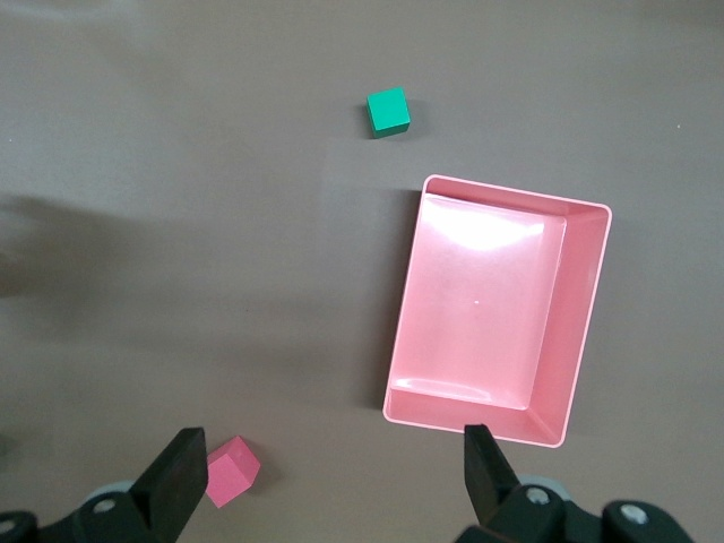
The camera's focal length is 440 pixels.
Question: Q: distance between the pink bin at [487, 311] and pixel [281, 524] (mm)?
Answer: roughly 459 mm

Question: From this vantage point, how far off is the pink bin at [487, 311] (mm)?
Answer: roughly 651 mm

Question: Looking at this photo, what's the depth of pixel [281, 524] (mm)?
Answer: roughly 679 mm

Question: Please compute the straight-line distance between pixel [370, 333] and pixel [528, 222]. Report lengths in mm.
Answer: roughly 284 mm

Question: Estimate the true distance between pixel [154, 433] and pixel [293, 449]. Report lengths in mm.
Answer: roughly 215 mm

Question: How far back from the lens is pixel [370, 333] (mm)?
Answer: roughly 654 mm

Question: Check whether the distance from the camera to pixel [293, 449] is below 300 mm.
Answer: no

Question: Quick one: depth of pixel [154, 433] (mm)?
Answer: roughly 667 mm

